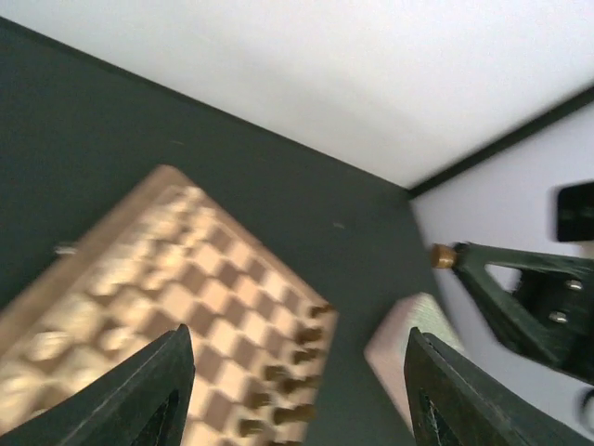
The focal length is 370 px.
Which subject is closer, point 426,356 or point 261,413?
point 426,356

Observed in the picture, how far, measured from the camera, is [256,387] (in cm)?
36.7

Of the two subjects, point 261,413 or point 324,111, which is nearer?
point 261,413

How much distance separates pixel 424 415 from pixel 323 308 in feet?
1.241

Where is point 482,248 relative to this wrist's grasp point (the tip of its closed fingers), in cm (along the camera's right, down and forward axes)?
(10.9, -1.9, 12.0)

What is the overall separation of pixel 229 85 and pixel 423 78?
1.042 feet

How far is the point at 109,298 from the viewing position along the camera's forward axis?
0.310m

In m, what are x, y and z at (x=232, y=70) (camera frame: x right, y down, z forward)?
(-0.095, -0.223, 0.522)

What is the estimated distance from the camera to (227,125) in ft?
1.809

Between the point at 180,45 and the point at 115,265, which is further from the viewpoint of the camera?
the point at 180,45

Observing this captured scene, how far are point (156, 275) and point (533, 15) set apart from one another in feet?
2.021

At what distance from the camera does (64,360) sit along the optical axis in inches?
10.64

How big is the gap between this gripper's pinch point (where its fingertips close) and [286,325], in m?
0.342

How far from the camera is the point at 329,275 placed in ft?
1.835

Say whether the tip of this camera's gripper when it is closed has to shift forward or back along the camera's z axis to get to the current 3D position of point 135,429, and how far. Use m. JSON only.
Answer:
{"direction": "back", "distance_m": 0.029}

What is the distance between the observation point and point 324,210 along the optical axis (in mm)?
622

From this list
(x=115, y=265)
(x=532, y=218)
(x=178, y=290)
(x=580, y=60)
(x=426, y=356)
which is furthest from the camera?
(x=532, y=218)

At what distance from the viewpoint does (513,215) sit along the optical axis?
0.767 metres

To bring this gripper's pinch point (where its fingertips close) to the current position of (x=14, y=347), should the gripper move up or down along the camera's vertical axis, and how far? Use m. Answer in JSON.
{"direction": "down", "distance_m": 0.053}

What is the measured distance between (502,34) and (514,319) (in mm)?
512

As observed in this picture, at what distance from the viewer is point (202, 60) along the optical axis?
0.500 m

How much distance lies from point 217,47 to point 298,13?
11.6cm

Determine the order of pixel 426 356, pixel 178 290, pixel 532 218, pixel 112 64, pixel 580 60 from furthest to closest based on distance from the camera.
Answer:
pixel 532 218 > pixel 580 60 > pixel 112 64 > pixel 178 290 > pixel 426 356

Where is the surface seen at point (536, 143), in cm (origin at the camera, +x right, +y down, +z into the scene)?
(50.0, -17.1, 75.6)

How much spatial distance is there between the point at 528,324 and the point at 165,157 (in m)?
0.405

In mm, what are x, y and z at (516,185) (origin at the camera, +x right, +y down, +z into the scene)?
(466, -86, 773)

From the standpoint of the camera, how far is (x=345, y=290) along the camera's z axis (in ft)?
1.865
